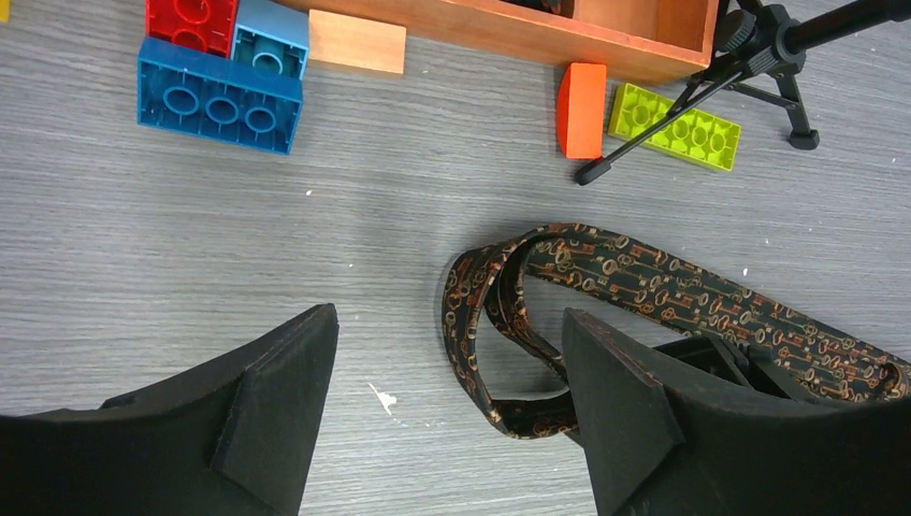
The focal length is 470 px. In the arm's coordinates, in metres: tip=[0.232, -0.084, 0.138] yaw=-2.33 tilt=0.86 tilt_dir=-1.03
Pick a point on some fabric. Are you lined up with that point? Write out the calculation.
Fabric: pixel (580, 257)
Spot straight below the gripper: (384, 281)
Gap right in the image ≈ 0.119 m
Gap up in the image ≈ 0.012 m
Image right, in the arm's axes = (cos(yaw), sin(yaw)) = (cos(-2.33), sin(-2.33)) = (-0.688, -0.725)
Image up, in the arm's axes = (-sin(yaw), cos(yaw)) = (0.725, -0.688)
Move = gap right × image right + gap up × image up = 0.119 × (-0.688, -0.725) + 0.012 × (0.725, -0.688) = (-0.073, -0.095) m
Target = tip + move = (0.232, -0.084) + (-0.073, -0.095) = (0.159, -0.179) m
Length of the move = √((-0.073)² + (-0.095)²) = 0.120 m
Lined up (within 0.02 m)? 0.120 ≥ 0.02, so no
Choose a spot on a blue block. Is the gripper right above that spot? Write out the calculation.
Blue block: pixel (206, 97)
Spot straight below the gripper: (384, 281)
Gap right in the image ≈ -0.083 m
Gap up in the image ≈ 0.086 m
Image right, in the arm's axes = (cos(yaw), sin(yaw)) = (cos(-2.33), sin(-2.33)) = (-0.688, -0.725)
Image up, in the arm's axes = (-sin(yaw), cos(yaw)) = (0.725, -0.688)
Move = gap right × image right + gap up × image up = -0.083 × (-0.688, -0.725) + 0.086 × (0.725, -0.688) = (0.119, 0.001) m
Target = tip + move = (0.232, -0.084) + (0.119, 0.001) = (0.351, -0.083) m
Length of the move = √(0.119² + 0.001²) = 0.119 m
Lined up (within 0.02 m)? 0.119 ≥ 0.02, so no
